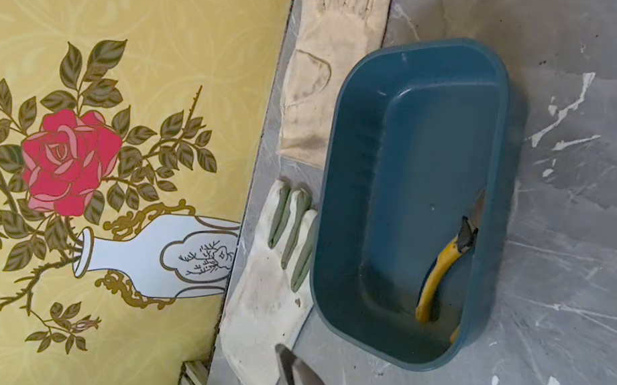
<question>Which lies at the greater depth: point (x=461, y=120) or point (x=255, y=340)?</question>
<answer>Point (x=255, y=340)</answer>
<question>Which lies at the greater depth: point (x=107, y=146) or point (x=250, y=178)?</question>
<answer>Point (x=250, y=178)</answer>
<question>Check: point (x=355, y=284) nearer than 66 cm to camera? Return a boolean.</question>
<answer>True</answer>
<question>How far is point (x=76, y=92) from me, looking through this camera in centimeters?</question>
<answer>Approximately 51.0 cm</answer>
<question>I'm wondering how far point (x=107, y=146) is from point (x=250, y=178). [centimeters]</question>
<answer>Approximately 21.6 cm</answer>
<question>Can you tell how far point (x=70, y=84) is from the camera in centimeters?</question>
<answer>Approximately 50.2 cm</answer>
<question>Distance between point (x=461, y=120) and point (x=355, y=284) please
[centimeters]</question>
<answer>Approximately 17.5 cm</answer>
